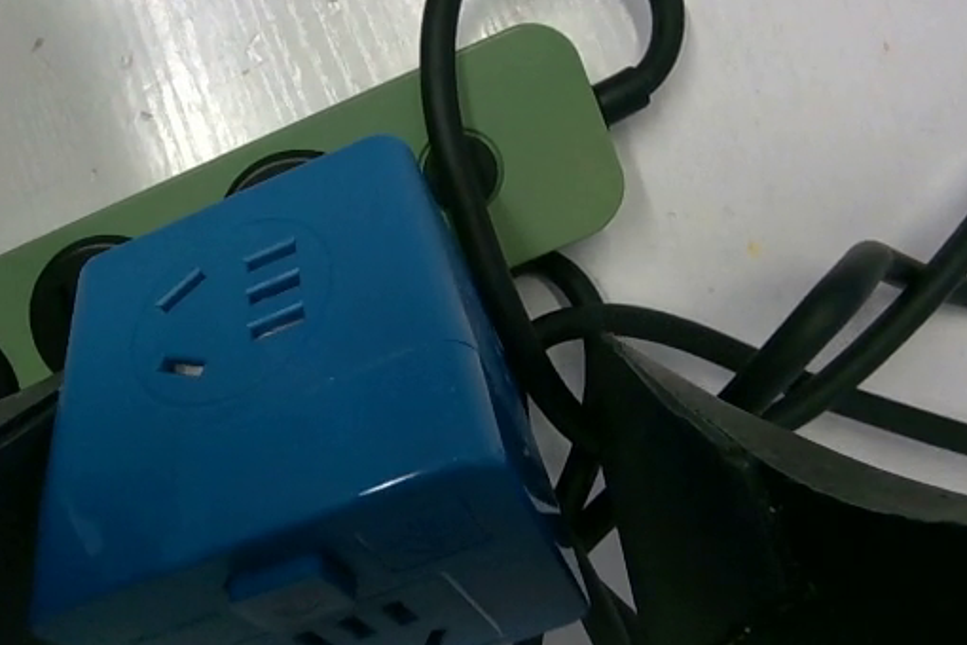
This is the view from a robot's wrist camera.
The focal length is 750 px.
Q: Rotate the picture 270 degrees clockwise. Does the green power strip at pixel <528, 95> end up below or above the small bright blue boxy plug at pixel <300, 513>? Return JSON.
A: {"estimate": "above"}
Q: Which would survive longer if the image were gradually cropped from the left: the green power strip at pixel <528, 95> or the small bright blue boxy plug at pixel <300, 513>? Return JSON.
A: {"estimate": "the green power strip"}
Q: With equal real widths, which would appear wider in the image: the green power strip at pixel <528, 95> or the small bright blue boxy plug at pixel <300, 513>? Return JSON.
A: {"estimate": "the small bright blue boxy plug"}
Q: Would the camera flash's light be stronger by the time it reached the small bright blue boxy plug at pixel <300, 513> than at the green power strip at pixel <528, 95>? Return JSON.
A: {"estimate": "yes"}
